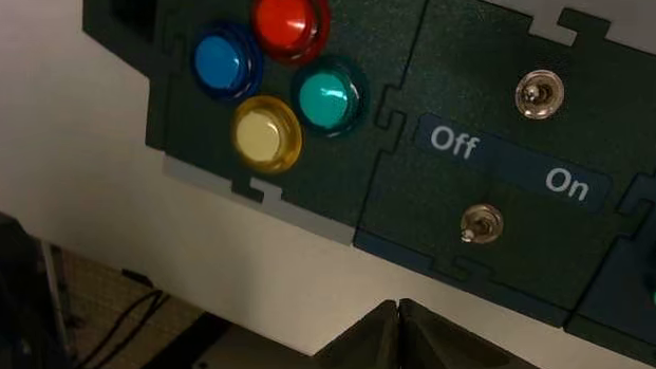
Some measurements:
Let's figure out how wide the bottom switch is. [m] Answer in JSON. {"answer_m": 0.017}
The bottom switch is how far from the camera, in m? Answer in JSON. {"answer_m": 0.183}
